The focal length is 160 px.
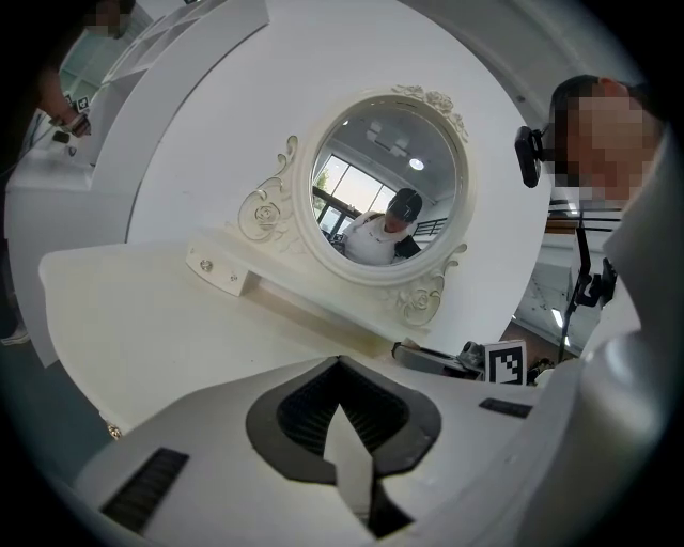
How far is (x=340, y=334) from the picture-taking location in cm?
43.0

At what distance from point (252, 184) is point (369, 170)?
1.085 ft

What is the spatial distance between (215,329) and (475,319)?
0.809 metres

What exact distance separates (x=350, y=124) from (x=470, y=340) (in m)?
0.913

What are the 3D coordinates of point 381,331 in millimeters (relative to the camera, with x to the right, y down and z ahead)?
(87, 134, 351)

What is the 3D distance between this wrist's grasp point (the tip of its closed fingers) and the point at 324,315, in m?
0.361

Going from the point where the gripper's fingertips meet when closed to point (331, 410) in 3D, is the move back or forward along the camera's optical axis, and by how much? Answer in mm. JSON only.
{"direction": "back", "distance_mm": 18}

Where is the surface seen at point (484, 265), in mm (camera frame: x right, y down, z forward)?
(520, -27, 480)

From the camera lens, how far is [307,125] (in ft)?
1.149

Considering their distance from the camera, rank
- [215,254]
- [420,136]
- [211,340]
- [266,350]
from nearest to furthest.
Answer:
[211,340]
[266,350]
[215,254]
[420,136]

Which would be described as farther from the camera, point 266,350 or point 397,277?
point 397,277

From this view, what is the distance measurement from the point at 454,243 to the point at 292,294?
0.513 m

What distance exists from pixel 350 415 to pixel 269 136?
0.600 metres

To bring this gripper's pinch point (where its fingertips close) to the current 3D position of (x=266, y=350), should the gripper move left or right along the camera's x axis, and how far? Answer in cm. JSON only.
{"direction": "left", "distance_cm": 13.9}

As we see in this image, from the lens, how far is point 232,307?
11.43 inches

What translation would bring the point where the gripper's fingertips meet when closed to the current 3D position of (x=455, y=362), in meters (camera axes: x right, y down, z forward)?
(0.160, 0.080, 0.083)

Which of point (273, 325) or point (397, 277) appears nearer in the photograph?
point (273, 325)

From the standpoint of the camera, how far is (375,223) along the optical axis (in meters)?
0.449

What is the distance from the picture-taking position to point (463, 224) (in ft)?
1.413

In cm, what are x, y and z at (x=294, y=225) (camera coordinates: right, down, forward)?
(-12.8, -12.5, 41.0)

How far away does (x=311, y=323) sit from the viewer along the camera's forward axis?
0.411 meters

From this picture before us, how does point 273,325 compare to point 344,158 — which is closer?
point 273,325

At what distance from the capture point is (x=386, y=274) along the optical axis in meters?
0.441

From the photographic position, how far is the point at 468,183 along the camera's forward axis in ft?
1.319

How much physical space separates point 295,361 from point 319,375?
220 mm

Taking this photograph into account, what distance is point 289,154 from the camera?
0.365 meters

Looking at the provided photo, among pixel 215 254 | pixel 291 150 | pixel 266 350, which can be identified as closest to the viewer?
pixel 266 350
